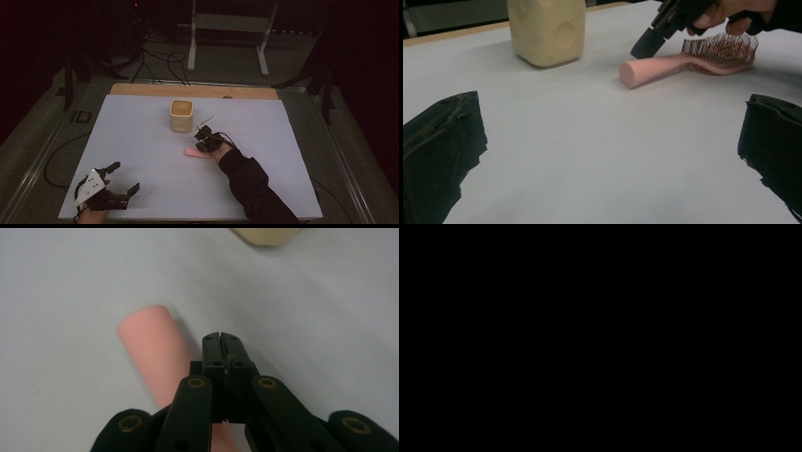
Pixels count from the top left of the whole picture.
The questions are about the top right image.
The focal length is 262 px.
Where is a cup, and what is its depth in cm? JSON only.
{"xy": [544, 15], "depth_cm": 29.7}
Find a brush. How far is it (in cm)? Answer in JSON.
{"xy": [694, 59], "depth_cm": 34.0}
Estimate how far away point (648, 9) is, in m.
0.64
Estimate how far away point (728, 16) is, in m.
0.28
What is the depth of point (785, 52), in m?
0.43
